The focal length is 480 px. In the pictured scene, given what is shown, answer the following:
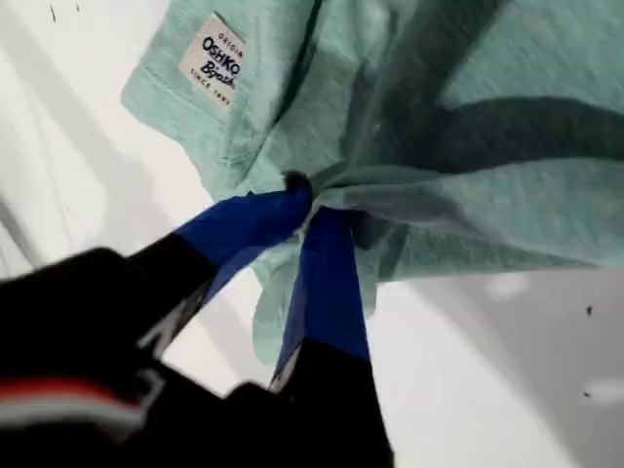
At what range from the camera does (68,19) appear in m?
0.221

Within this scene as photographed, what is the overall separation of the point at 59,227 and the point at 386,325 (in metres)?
0.247

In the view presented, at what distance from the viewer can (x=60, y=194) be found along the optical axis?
1.007 ft

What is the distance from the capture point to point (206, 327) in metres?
0.275

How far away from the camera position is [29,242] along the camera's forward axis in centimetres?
36.9

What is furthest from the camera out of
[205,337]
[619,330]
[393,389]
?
[205,337]

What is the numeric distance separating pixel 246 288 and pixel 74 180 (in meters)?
0.134

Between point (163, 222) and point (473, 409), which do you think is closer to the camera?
point (473, 409)

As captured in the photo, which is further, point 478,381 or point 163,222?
point 163,222

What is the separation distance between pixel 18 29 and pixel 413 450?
284mm

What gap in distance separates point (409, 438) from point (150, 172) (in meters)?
0.174

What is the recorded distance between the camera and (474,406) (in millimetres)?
180

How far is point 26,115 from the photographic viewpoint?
286 mm

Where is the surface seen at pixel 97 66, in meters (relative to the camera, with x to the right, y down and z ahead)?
(-0.098, -0.078, 0.225)

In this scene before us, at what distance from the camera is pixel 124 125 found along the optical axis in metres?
0.234

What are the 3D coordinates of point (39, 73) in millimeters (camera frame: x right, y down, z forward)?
(-144, -86, 257)

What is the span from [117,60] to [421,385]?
0.626 feet

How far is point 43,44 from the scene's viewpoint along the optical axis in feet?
0.798

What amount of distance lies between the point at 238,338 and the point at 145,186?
9.4 cm

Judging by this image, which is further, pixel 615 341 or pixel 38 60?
pixel 38 60

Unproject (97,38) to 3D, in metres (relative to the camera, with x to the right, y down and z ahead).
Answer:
(-0.094, -0.088, 0.215)

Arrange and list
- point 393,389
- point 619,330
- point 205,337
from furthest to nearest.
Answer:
point 205,337 → point 393,389 → point 619,330

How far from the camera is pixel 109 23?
0.677ft
